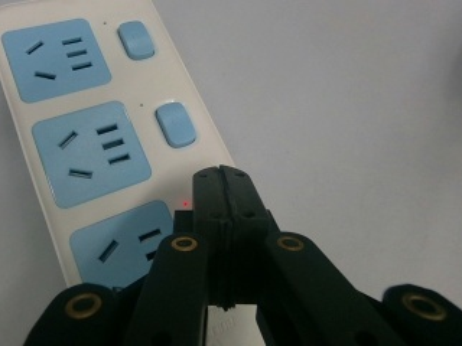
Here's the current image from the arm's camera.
### Suppose a haze effect is added that grows stronger toward the top of the picture; which of the socket @ (54,54) or the power strip @ (120,139) looks hazier?
A. the socket
B. the power strip
A

### Going by the picture, should the power strip @ (120,139) be shifted left or right to make it less off-centre?
A. left
B. right
B

